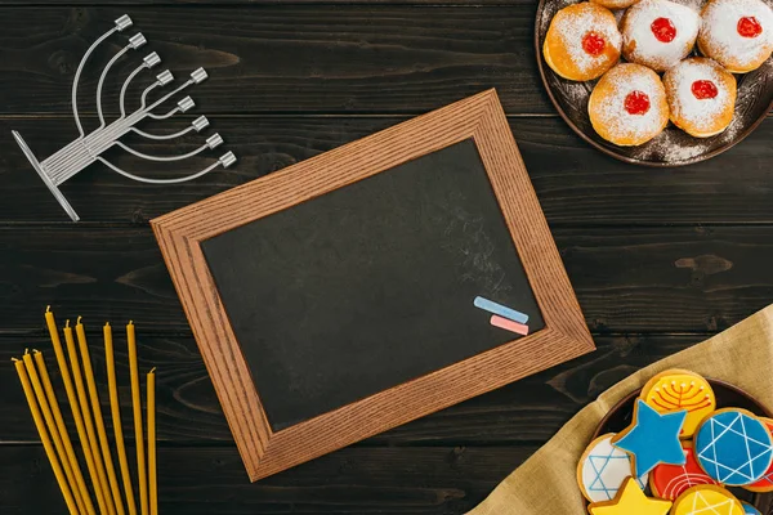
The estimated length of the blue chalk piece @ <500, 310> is 5.8 cm.
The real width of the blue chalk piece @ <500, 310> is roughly 1.0 cm.
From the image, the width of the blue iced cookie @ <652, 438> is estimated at 7.6 cm.
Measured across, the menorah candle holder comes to 15.2 cm.
